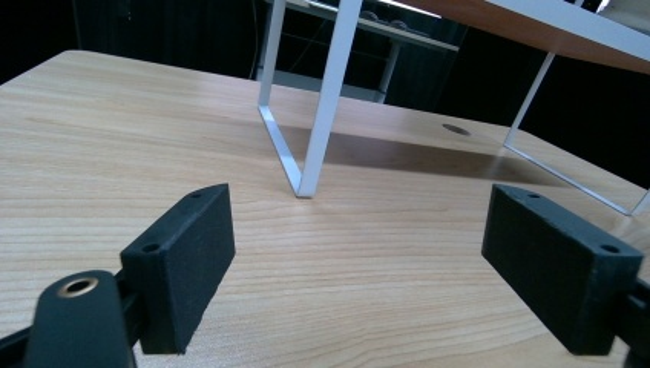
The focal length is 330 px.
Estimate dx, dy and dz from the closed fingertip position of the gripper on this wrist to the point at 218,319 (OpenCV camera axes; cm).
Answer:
(-6.4, 6.2, 5.7)

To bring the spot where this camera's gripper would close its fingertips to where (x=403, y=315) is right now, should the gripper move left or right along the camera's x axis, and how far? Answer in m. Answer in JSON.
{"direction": "right", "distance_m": 0.039}

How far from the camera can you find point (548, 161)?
66.1cm

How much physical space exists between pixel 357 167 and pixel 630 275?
1.110 ft

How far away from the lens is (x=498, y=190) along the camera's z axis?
0.093 m

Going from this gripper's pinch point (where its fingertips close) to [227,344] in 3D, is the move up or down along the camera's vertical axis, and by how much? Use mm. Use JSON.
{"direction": "down", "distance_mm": 70}

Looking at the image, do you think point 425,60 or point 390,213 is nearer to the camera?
point 390,213

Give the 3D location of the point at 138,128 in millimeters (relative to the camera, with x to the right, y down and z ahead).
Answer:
(-196, -59, 348)

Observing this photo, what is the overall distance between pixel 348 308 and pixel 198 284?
140mm

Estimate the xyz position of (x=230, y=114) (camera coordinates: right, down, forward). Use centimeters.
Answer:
(-12.9, -9.6, 45.5)

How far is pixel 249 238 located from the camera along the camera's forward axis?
0.233 meters

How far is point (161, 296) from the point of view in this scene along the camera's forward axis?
63mm

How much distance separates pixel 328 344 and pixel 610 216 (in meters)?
0.496

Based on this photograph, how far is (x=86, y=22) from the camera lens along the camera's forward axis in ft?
4.020

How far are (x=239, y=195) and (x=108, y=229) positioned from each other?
0.326 ft

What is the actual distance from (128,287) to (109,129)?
328 mm

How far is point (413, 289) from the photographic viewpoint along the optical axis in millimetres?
229

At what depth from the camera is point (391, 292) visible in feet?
0.723

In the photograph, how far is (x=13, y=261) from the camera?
6.77 inches

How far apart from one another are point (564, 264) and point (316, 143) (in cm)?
22.1

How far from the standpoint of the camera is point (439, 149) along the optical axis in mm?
548

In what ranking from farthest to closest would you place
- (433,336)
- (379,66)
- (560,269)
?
(379,66)
(433,336)
(560,269)

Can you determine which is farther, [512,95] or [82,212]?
[512,95]

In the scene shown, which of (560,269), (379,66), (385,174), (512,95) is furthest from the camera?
(379,66)

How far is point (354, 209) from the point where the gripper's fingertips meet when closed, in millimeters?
195

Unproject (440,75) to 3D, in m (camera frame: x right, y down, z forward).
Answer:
(0.741, -0.696, 2.129)

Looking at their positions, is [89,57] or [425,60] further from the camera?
[425,60]
